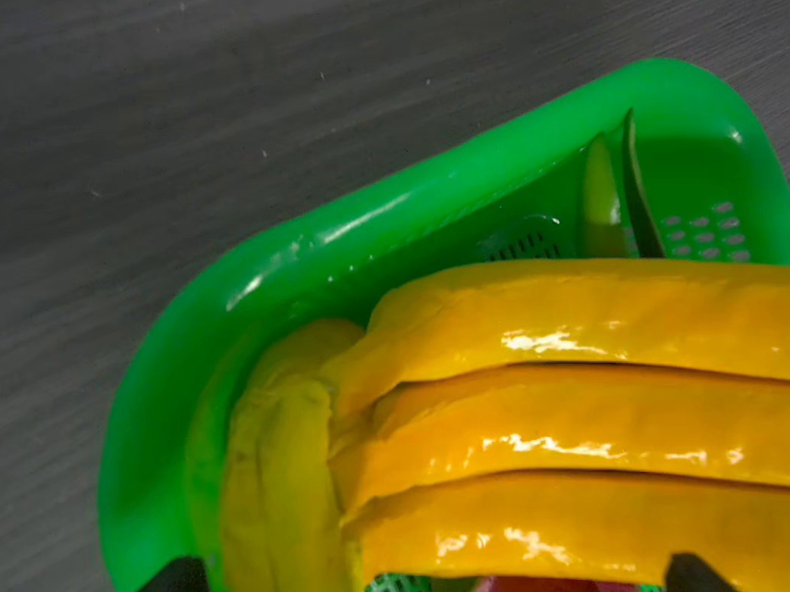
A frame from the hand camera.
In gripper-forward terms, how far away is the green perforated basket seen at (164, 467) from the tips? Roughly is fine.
3 centimeters
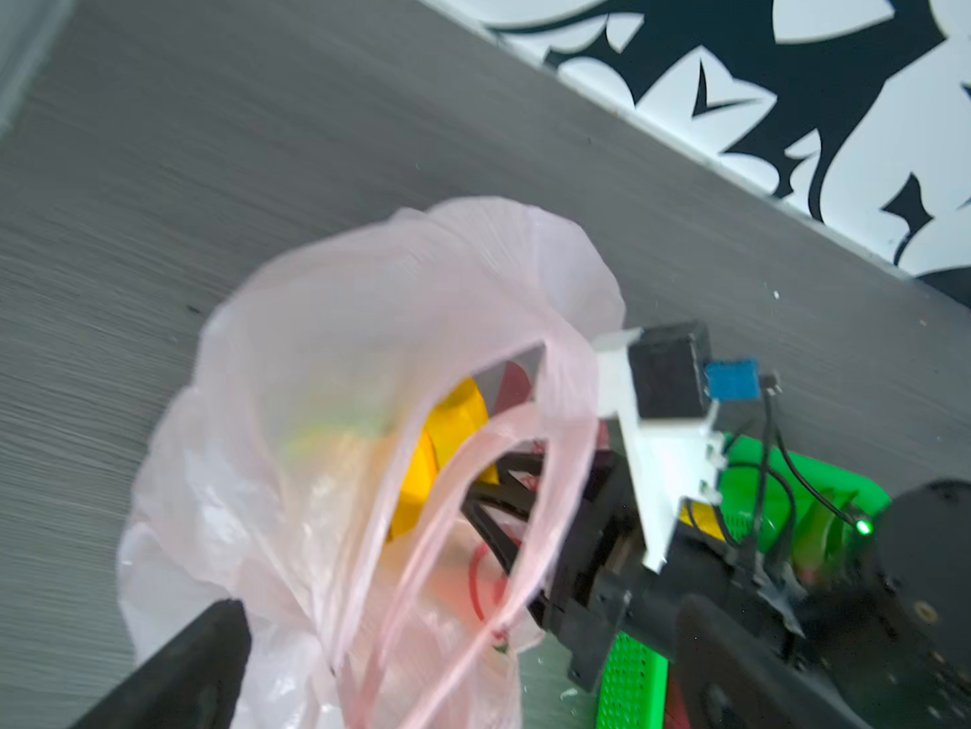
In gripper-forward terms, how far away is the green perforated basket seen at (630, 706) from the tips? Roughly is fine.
12 centimeters
